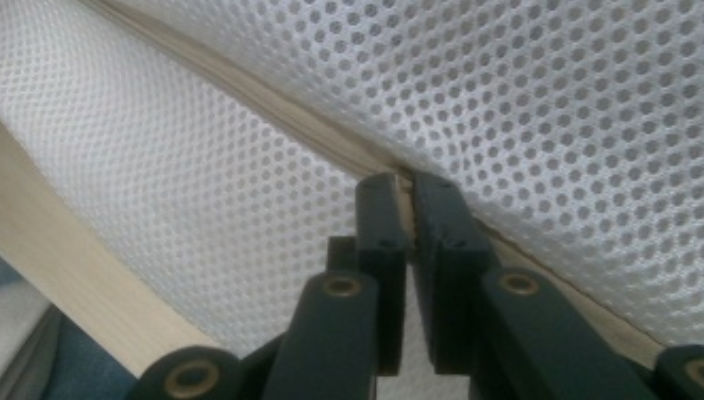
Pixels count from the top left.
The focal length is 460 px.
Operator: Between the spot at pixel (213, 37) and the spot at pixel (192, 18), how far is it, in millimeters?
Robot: 8 mm
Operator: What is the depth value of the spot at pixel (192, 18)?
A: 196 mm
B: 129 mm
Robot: B
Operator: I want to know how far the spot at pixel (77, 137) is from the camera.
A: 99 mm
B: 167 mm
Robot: B
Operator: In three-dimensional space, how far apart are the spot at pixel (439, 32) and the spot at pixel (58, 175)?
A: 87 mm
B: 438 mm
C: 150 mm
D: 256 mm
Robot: C
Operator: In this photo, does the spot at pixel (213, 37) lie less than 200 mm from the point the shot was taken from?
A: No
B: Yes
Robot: B
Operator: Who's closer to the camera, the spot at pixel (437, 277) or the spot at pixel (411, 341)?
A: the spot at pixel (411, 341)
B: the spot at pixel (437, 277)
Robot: B
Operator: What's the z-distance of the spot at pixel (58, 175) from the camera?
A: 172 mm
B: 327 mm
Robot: A
